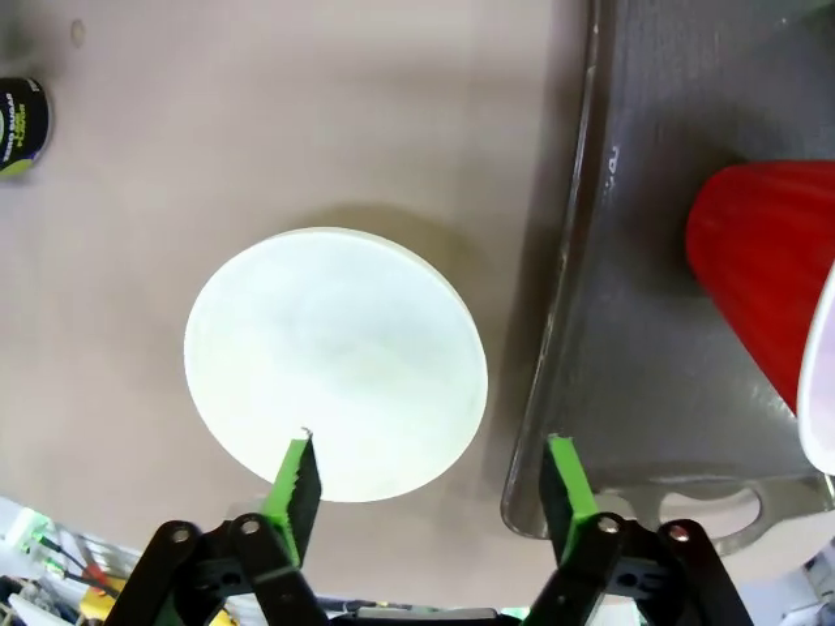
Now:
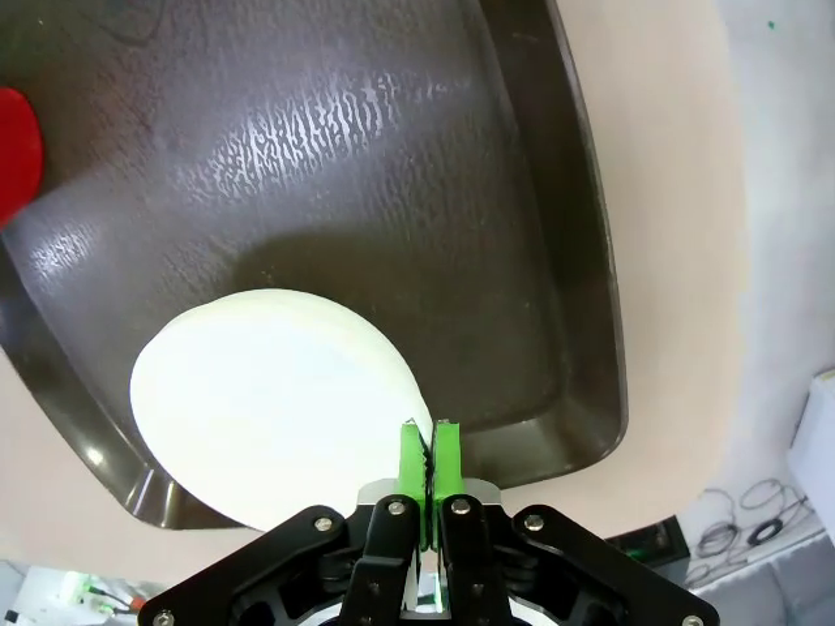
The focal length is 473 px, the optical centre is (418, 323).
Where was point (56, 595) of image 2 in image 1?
[2, 536]
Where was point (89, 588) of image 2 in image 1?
[40, 537]
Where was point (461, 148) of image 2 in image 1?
out of view
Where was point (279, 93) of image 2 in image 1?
out of view
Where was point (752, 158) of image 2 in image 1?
hidden
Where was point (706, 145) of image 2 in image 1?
out of view
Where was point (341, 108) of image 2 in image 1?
out of view
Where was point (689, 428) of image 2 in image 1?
out of view
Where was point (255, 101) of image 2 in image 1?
out of view
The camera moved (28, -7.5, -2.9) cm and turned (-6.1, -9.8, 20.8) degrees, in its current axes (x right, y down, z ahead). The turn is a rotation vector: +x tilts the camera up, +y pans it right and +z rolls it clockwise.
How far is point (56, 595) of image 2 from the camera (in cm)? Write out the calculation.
Same point in image 1: (2, 536)
Lens distortion: too large to triangulate
Depth ≈ 55.0 cm
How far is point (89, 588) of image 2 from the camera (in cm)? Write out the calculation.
Same point in image 1: (40, 537)
Lens distortion: too large to triangulate
Depth ≈ 60.7 cm
